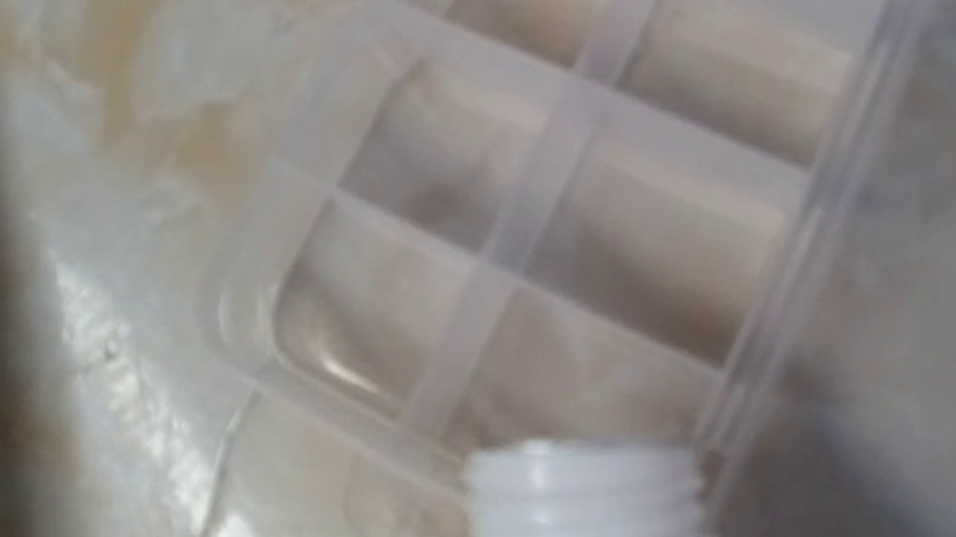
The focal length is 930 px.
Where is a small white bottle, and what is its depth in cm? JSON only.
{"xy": [569, 517], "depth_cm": 7.5}
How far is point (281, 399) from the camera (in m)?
0.13
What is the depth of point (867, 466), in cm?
11.4
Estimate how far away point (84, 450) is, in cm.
12.9
